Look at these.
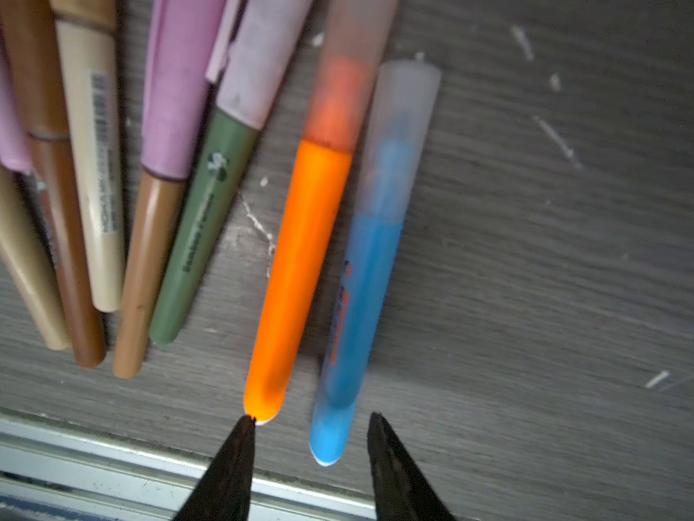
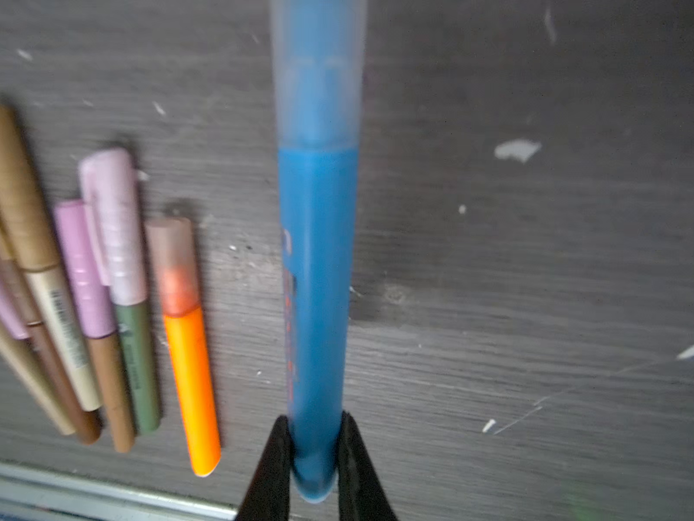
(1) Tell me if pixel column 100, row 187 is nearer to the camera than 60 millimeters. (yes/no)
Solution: no
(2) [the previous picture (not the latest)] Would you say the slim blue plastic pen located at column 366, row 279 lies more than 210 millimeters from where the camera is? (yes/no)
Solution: no
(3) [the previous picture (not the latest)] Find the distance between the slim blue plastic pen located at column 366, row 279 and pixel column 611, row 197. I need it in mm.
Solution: 76
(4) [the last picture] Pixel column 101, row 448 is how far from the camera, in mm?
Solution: 165
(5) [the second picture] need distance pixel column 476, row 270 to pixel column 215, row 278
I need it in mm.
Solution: 103
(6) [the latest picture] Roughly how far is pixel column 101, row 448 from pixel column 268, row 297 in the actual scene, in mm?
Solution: 160
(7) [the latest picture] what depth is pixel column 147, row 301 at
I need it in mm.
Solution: 122
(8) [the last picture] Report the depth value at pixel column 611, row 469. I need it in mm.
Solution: 150
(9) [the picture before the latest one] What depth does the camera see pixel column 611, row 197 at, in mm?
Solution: 96
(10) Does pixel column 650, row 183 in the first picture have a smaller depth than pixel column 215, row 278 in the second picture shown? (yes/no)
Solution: yes
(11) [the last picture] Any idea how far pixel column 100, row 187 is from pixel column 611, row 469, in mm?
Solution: 245
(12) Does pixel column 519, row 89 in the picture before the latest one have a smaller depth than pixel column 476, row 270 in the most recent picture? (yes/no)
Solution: yes
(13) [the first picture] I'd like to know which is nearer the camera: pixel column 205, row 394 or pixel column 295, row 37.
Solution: pixel column 295, row 37
